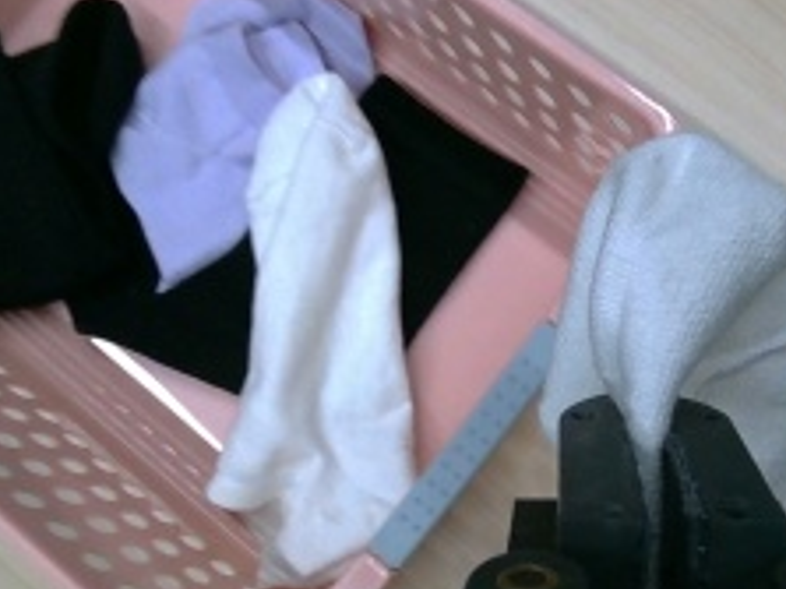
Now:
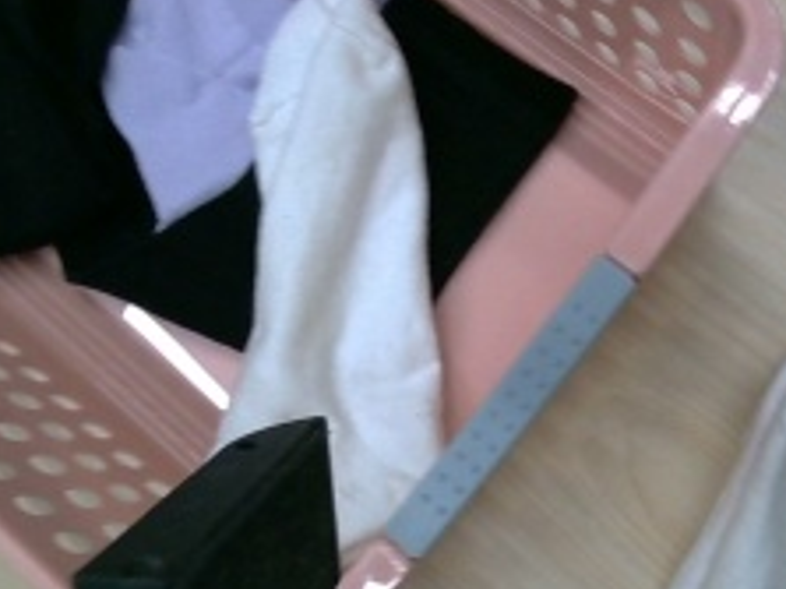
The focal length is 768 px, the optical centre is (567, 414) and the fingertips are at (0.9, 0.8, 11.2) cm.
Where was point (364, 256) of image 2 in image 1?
[345, 312]
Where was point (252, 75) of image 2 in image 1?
[247, 155]
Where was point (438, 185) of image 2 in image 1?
[409, 250]
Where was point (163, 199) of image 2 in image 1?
[167, 261]
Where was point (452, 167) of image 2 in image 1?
[421, 235]
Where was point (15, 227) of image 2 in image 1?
[31, 286]
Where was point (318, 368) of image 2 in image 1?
[306, 409]
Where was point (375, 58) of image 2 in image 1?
[355, 144]
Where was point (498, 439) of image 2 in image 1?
[463, 468]
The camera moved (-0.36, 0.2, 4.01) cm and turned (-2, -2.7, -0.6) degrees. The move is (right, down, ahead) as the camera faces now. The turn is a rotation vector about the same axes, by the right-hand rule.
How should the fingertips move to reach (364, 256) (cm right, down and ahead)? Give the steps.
In image 1: (345, 312)
Lens distortion: small
With the camera's turn undone = (345, 312) rotated by (2, 2.7, 0.6) degrees = (384, 284)
Disparity in y = 284 - 256 = 28 px
Pixels from centre = 284 - 414 = -130 px
Depth = (focal length * move down - pixels from centre * move ahead) / disparity = (768 * 0.2 - (-130) * 4.01) / 28 = (153.6 - (-521.3)) / 28 = 674.9 / 28 = 24.1 cm
Right of the camera = (x - centre x) * depth / focal length = (364 - 567) * 24.1 / 768 = -6.4 cm
Down from the camera = (y - centre y) * depth / focal length = (256 - 414) * 24.1 / 768 = -5.0 cm
From the fingertips = (right, down, depth) - fingertips = (-6.4, -5.0, 24.1) - (0.9, 0.8, 11.2) = (-7.3, -5.8, 12.9) cm
Is that point where the fingertips would close? no
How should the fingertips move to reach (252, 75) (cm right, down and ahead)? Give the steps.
In image 1: (247, 155)
Lens distortion: small
With the camera's turn undone = (247, 155) rotated by (2, 2.7, 0.6) degrees = (288, 127)
Disparity in y = 127 - 75 = 52 px
Pixels from centre = 127 - 414 = -287 px
Depth = (focal length * move down - pixels from centre * move ahead) / disparity = (768 * 0.2 - (-287) * 4.01) / 52 = (153.6 - (-1150.87)) / 52 = 1304.47 / 52 = 25.1 cm
Right of the camera ~ -10.4 cm
Down from the camera ~ -11.1 cm
From the fingertips = (right, down, depth) - fingertips = (-10.4, -11.1, 25.1) - (0.9, 0.8, 11.2) = (-11.3, -11.9, 13.9) cm
Is that point where the fingertips would close? no
